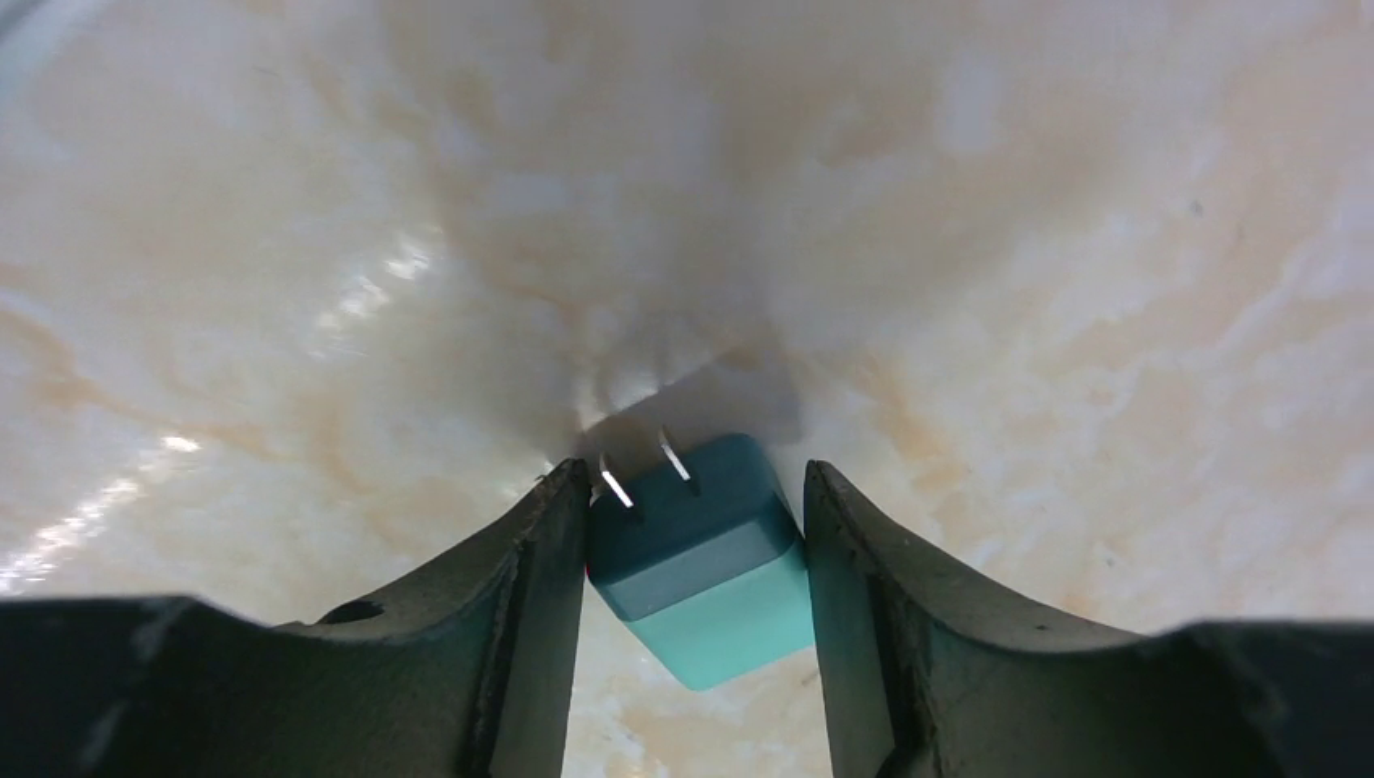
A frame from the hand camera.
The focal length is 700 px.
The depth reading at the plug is 5.2 inches.
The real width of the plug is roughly 1.5 inches.
